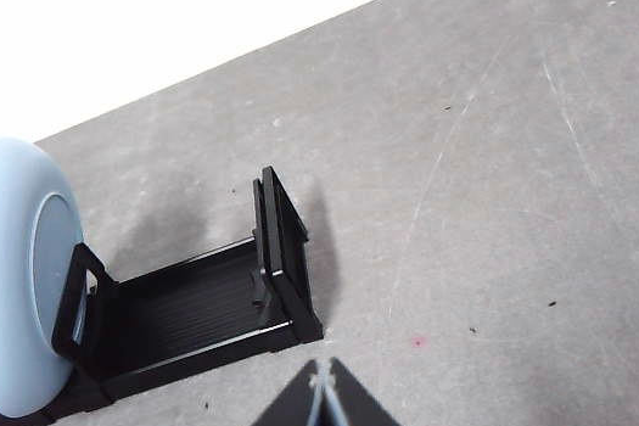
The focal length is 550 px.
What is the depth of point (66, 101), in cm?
76.8
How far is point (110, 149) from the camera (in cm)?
70.4
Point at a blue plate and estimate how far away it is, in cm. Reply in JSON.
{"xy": [11, 276], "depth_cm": 32.7}
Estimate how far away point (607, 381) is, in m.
0.314
